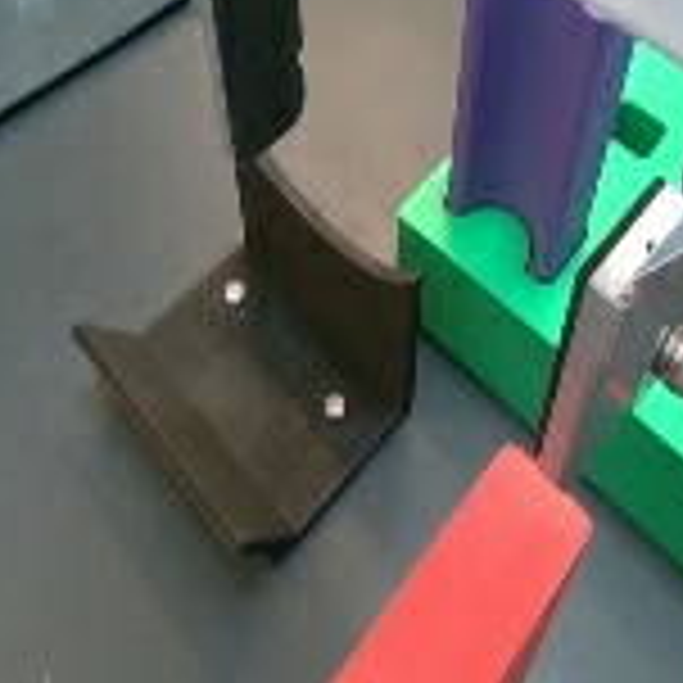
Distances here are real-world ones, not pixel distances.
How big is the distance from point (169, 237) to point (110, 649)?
0.179 m

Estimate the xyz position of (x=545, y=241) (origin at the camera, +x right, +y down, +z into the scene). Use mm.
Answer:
(88, -32, 302)

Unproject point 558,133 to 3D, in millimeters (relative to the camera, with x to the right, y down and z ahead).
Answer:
(85, -61, 277)

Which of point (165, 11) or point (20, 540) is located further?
point (165, 11)

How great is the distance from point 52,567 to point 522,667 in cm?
22.5

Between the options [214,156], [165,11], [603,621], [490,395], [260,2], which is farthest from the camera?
[165,11]

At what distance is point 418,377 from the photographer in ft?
1.166

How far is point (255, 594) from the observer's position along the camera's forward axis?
0.997ft

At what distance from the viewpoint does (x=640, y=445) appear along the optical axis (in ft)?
0.947

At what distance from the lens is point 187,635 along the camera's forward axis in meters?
0.296

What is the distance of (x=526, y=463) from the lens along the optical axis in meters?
0.159

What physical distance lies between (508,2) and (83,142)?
0.279 metres

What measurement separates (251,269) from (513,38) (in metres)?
0.164

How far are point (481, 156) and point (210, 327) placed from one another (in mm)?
149

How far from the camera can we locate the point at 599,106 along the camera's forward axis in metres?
0.266

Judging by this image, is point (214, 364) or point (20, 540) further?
point (214, 364)

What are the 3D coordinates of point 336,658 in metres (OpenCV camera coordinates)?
(-0.002, 0.099, 0.290)

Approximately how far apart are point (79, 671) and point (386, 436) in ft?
0.507

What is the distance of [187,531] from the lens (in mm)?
319

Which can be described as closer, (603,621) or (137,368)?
(603,621)

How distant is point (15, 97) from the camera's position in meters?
0.451

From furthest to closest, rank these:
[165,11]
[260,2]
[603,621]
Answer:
[165,11] → [603,621] → [260,2]

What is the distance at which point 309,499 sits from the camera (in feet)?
1.041
